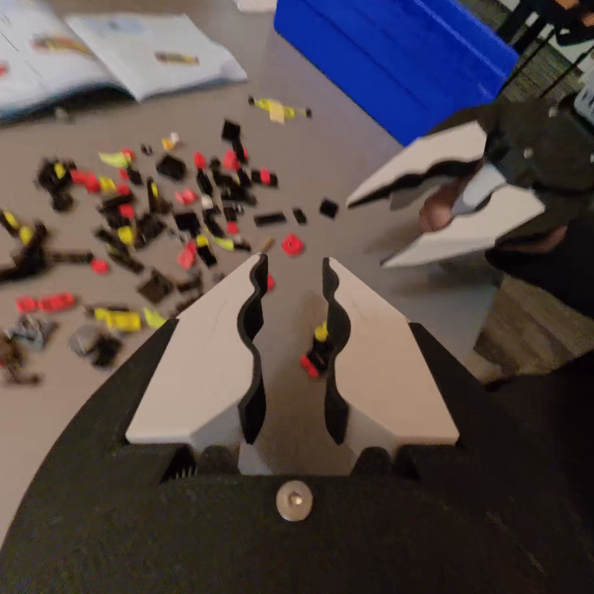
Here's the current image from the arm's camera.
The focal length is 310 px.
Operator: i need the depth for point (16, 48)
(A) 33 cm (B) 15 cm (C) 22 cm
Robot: (C)
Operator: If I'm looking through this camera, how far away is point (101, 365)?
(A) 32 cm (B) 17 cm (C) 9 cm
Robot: (B)
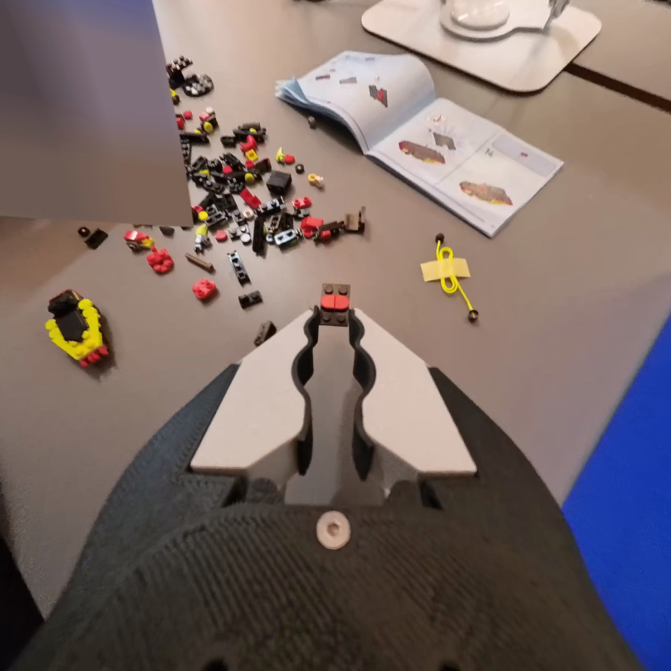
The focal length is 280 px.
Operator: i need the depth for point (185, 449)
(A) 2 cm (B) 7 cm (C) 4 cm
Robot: (B)
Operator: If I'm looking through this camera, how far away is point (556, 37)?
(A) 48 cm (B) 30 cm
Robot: (B)
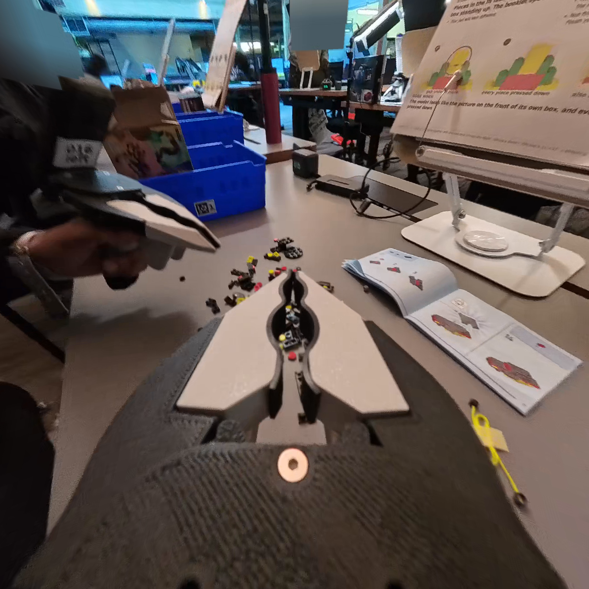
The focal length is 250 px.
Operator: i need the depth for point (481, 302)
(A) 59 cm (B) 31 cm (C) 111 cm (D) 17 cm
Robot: (B)
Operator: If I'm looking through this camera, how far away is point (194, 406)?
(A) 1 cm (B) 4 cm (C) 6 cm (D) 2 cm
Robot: (C)
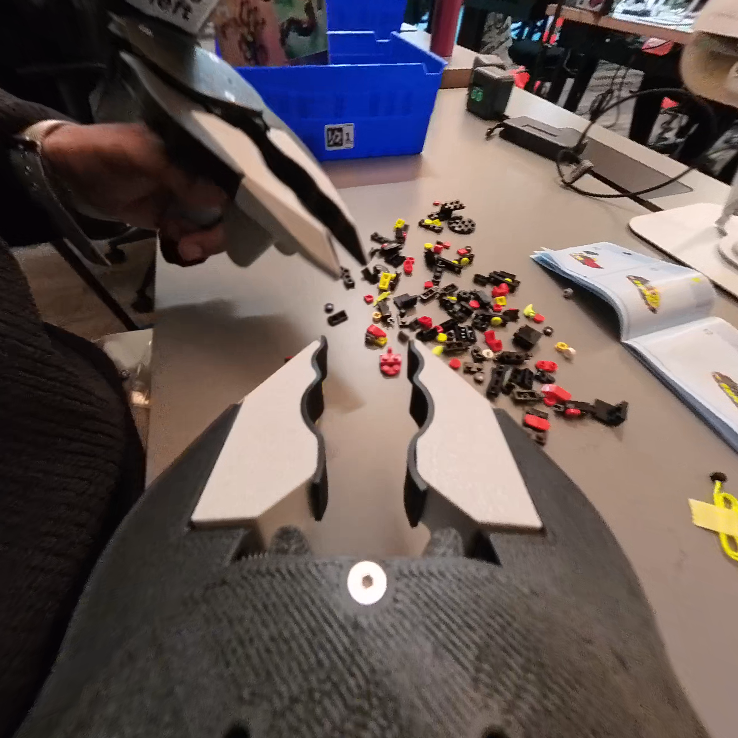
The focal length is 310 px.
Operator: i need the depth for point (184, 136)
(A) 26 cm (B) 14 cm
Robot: (B)
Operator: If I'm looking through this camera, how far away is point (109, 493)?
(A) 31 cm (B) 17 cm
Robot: (B)
